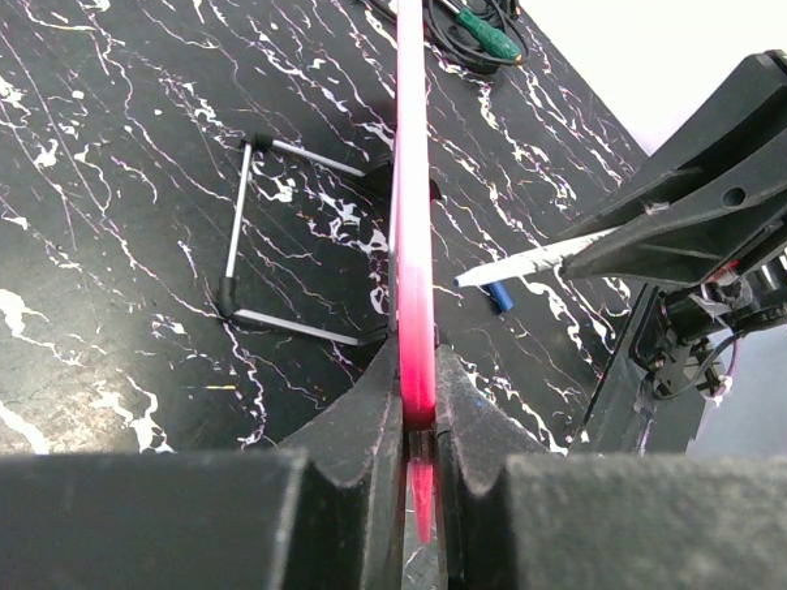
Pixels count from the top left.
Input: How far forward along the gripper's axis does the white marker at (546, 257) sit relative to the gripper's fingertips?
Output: roughly 0.095 m
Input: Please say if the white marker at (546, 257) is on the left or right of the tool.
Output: right
